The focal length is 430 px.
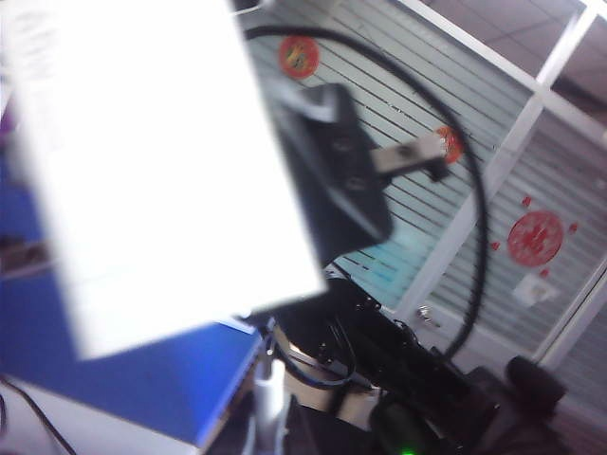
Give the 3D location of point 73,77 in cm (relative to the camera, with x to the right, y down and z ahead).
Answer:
(-4.1, -2.6, 7.4)

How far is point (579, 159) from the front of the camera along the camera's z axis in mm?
1789

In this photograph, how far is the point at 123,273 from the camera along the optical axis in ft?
0.234

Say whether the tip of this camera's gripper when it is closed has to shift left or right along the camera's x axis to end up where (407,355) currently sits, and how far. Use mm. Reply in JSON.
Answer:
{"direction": "right", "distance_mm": 84}

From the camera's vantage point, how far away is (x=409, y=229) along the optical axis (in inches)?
70.05

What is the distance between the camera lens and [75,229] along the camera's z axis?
72 millimetres

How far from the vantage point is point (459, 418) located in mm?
393

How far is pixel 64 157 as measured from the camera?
0.240 feet

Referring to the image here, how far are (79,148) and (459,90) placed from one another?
175.7 centimetres

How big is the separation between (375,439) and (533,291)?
1758mm

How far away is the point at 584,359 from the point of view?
6.928 feet

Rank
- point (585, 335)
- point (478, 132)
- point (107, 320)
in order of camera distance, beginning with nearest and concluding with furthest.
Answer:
1. point (107, 320)
2. point (478, 132)
3. point (585, 335)

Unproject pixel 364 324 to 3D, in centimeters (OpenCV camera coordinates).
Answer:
(3.7, 6.7, 29.9)

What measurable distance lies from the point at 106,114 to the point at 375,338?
268mm

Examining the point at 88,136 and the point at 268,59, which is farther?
the point at 268,59

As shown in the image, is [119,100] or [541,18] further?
[541,18]

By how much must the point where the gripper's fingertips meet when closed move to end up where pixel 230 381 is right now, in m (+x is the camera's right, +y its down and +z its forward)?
(-0.132, 0.229, 0.660)

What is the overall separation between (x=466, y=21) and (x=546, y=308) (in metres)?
1.414

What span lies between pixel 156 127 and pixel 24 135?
2.3 cm

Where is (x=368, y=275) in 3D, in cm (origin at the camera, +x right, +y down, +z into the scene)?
(24.0, 19.7, 181.2)

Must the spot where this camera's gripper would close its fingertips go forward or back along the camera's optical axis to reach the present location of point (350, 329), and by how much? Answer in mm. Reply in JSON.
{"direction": "forward", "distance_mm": 197}

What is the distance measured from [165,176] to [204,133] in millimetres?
10

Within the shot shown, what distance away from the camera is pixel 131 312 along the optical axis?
7.1cm

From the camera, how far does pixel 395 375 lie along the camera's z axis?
1.106 ft

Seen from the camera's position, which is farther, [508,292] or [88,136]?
[508,292]

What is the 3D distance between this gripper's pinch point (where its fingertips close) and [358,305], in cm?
20.2

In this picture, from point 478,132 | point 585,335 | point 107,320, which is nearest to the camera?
point 107,320
